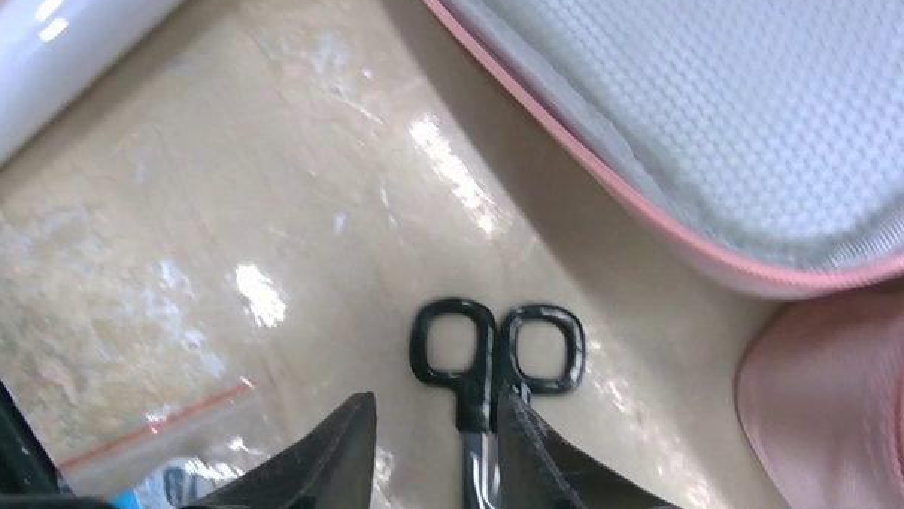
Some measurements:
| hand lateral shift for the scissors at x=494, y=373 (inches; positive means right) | 0.8 |
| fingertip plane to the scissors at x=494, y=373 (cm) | 4.0 |
